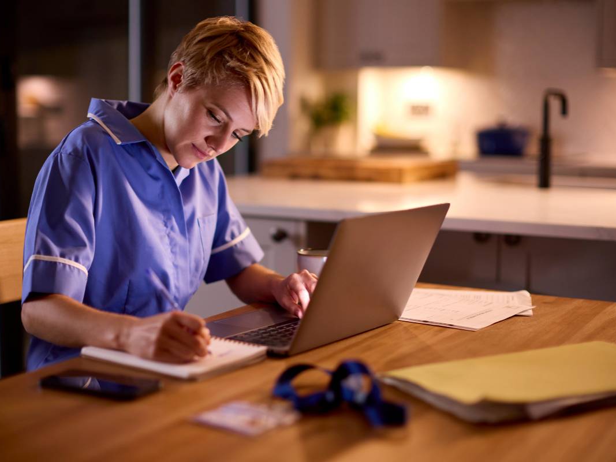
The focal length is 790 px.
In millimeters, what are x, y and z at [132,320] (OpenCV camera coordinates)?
(-231, 117, 1038)

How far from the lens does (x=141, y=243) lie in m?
1.39

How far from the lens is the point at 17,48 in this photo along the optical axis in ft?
9.55

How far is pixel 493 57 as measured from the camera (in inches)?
190

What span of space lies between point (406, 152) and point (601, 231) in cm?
264

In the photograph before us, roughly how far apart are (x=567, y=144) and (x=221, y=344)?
400cm

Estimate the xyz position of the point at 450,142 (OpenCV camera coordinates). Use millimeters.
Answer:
(888, -554, 4964)

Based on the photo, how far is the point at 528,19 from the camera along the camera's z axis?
4713 millimetres

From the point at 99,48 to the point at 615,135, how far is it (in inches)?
115

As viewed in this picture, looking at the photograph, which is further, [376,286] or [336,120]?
[336,120]

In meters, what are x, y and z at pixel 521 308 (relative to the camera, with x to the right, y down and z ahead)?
(0.37, 0.14, 1.39)

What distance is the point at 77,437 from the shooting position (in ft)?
2.59

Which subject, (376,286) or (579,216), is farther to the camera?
(579,216)

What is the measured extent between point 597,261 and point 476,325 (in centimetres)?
111

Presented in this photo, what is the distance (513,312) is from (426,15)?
11.2 feet

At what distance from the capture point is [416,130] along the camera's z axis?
510 cm

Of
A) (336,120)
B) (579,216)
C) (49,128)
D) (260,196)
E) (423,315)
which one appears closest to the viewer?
(423,315)

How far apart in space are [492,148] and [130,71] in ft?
6.74

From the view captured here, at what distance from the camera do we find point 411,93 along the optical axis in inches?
200

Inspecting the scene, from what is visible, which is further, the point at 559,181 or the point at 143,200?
the point at 559,181

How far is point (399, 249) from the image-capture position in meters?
1.14

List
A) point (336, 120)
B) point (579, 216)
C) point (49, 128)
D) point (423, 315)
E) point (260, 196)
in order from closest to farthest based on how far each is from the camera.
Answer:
point (423, 315)
point (579, 216)
point (260, 196)
point (49, 128)
point (336, 120)

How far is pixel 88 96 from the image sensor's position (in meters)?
3.34
